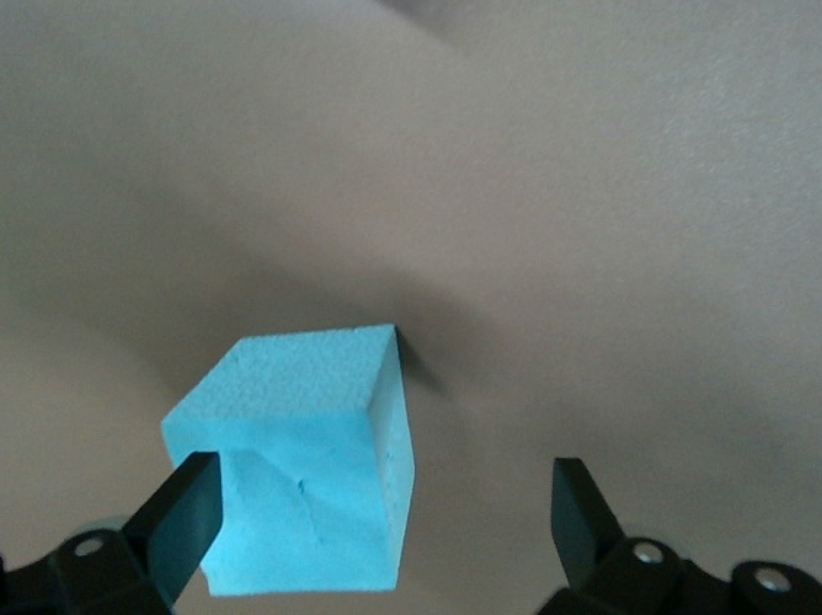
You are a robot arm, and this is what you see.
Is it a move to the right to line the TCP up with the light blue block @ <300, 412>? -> no
